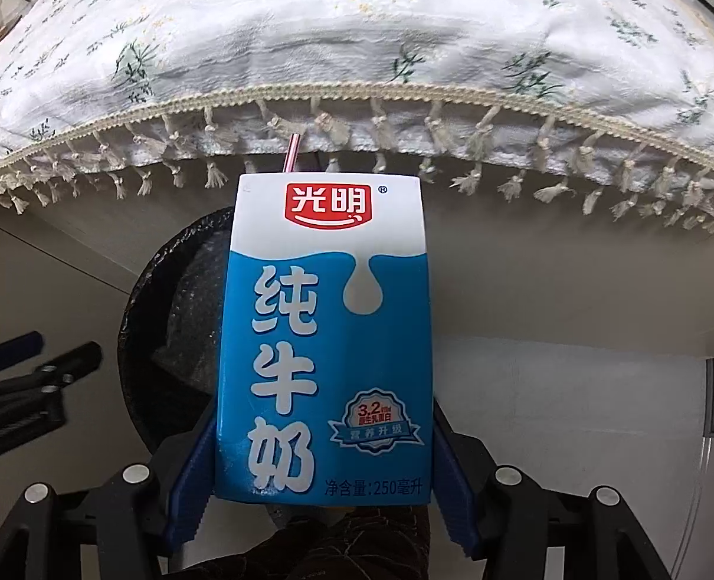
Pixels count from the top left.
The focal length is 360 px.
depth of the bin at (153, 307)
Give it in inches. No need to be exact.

13 inches or so.

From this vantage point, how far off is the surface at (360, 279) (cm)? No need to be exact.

Around 11 centimeters.

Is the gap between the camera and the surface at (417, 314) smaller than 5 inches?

Yes

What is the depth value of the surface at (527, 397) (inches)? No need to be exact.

The surface at (527, 397) sits about 33 inches away.

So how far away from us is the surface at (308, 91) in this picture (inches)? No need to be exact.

That's 6 inches.

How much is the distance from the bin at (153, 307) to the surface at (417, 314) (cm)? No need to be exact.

Estimated: 33 centimeters.

